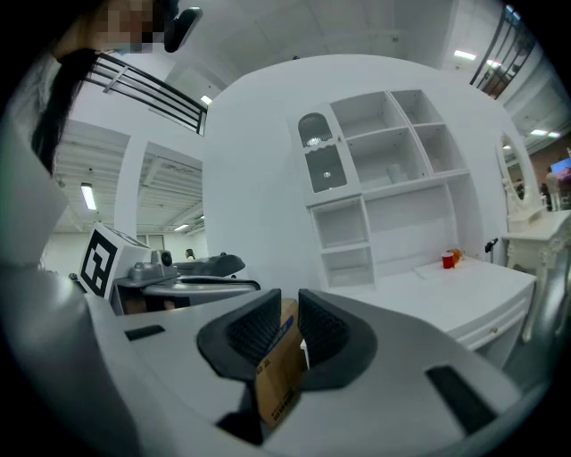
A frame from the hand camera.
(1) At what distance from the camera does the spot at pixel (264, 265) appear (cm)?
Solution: Depth: 111.7 centimeters.
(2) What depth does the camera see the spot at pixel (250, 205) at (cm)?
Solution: Looks like 119.1 centimeters.
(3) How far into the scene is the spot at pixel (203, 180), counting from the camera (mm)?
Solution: Close to 1555 millimeters.
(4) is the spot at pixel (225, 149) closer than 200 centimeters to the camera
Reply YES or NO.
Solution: YES.
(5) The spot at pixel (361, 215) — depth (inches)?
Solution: It's about 27.1 inches away.
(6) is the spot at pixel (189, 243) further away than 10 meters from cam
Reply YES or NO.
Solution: NO.
